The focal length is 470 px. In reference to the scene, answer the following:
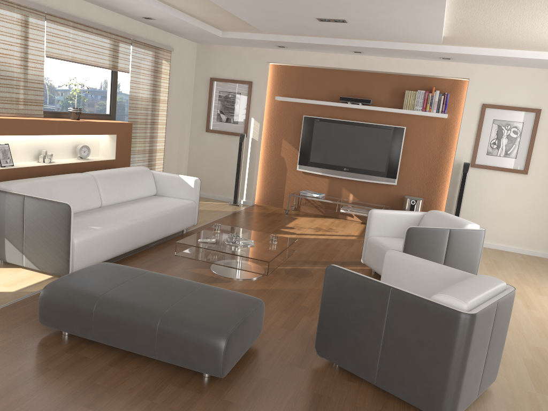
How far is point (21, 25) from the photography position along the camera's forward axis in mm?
4502

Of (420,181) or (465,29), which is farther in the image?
(420,181)

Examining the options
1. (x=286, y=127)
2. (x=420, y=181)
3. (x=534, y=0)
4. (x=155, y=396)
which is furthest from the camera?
(x=286, y=127)

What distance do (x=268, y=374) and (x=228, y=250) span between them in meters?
1.54

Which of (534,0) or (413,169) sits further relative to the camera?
(413,169)

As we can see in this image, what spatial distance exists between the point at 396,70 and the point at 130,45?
3689 mm

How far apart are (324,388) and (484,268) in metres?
3.67

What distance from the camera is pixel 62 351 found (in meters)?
2.83

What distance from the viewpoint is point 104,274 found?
125 inches

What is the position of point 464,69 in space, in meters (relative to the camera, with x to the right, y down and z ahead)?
(2.64, -1.89, 6.58)

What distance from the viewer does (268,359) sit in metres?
3.01

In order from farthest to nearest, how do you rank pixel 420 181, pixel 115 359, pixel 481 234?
pixel 420 181 > pixel 481 234 > pixel 115 359

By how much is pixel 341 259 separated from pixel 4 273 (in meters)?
3.33

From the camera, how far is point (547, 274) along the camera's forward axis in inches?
226

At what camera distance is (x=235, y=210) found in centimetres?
734

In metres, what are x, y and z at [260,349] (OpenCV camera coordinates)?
(-0.09, 0.95, 3.13)

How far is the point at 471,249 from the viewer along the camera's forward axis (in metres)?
4.58

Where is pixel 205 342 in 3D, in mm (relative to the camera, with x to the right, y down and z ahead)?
(-375, 751, 2608)

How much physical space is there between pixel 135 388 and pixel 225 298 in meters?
0.74

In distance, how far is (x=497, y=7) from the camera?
3909mm

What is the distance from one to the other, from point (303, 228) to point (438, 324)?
4.26 m

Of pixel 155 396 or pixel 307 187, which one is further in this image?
pixel 307 187

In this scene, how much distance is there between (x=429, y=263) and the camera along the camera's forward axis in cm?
324
